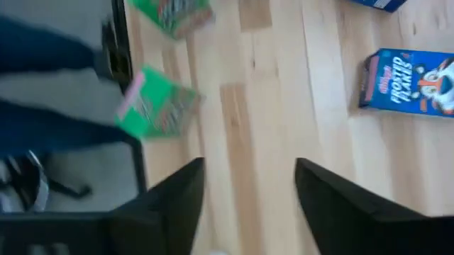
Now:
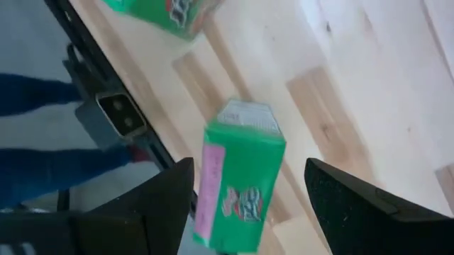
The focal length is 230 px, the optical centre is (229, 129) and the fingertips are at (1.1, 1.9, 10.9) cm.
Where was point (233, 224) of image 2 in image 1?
[138, 117]
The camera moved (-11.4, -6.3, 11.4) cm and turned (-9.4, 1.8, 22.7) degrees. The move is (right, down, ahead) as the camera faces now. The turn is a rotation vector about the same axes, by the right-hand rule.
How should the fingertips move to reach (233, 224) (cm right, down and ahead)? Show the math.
Same point in image 1: (138, 117)
Lens distortion: small
With the camera's turn undone = (138, 117) rotated by (9.4, -1.8, -22.7) degrees = (124, 118)
Shift in x = 124 - 233 = -109 px
Pixels from centre = 124 - 229 = -105 px
Depth = (focal length * move right - pixels from centre * move ahead) / shift = (230 * (-11.4) - (-105) * 11.4) / (-109) = (-2622 - (-1197)) / (-109) = -1425 / (-109) = 13.1 cm
Right of the camera = (x - centre x) * depth / focal length = (233 - 229) * 13.1 / 230 = 0.2 cm
Down from the camera = (y - centre y) * depth / focal length = (224 - 129) * 13.1 / 230 = 5.4 cm
From the fingertips = (right, down, depth) - fingertips = (0.2, 5.4, 13.1) - (1.1, 1.9, 10.9) = (-0.9, 3.5, 2.2) cm
Between the fingers? no
